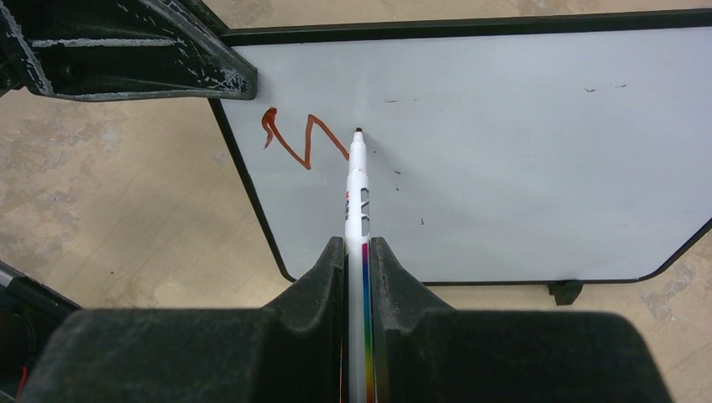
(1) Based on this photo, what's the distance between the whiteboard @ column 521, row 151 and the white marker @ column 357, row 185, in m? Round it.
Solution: 0.10 metres
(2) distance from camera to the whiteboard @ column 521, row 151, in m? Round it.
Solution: 0.20 metres
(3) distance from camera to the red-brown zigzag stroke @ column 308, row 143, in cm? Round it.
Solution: 20 centimetres
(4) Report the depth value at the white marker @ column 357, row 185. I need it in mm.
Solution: 158 millimetres
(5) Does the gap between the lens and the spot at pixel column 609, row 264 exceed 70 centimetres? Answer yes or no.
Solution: no
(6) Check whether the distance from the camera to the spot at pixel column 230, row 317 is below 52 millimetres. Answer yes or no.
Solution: yes
